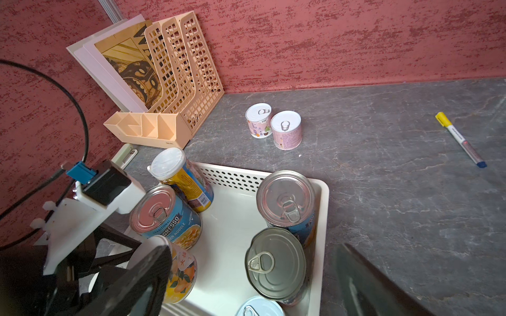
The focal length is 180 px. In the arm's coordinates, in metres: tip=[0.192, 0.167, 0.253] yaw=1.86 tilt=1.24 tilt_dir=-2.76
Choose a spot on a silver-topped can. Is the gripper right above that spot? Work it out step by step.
Silver-topped can: pixel (285, 193)
Going straight down, the gripper lands at: (285, 297)
Gap right in the image ~ 0.016 m
Gap up in the image ~ 0.117 m
Image right, in the arm's axes = (cos(yaw), sin(yaw)) = (cos(1.86), sin(1.86)) = (-0.285, 0.958)
Image up, in the arm's axes = (-sin(yaw), cos(yaw)) = (-0.958, -0.285)
Move = gap right * image right + gap up * image up = 0.016 * (-0.285, 0.958) + 0.117 * (-0.958, -0.285) = (-0.117, -0.018) m
Target = tip + move = (0.192, 0.167) + (-0.117, -0.018) = (0.075, 0.149) m
Distance to move = sqrt((-0.117)**2 + (-0.018)**2) = 0.118 m
Lined up (within 0.02 m)? 0.118 >= 0.02, so no
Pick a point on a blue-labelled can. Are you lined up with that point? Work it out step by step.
Blue-labelled can: pixel (162, 215)
Going straight down, the gripper lands at: (285, 297)
Gap right in the image ~ -0.192 m
Gap up in the image ~ 0.109 m
Image right, in the arm's axes = (cos(yaw), sin(yaw)) = (cos(1.86), sin(1.86)) = (-0.285, 0.958)
Image up, in the arm's axes = (-sin(yaw), cos(yaw)) = (-0.958, -0.285)
Move = gap right * image right + gap up * image up = -0.192 * (-0.285, 0.958) + 0.109 * (-0.958, -0.285) = (-0.050, -0.215) m
Target = tip + move = (0.192, 0.167) + (-0.050, -0.215) = (0.142, -0.048) m
Distance to move = sqrt((-0.050)**2 + (-0.215)**2) = 0.221 m
Lined up (within 0.02 m)? 0.221 >= 0.02, so no
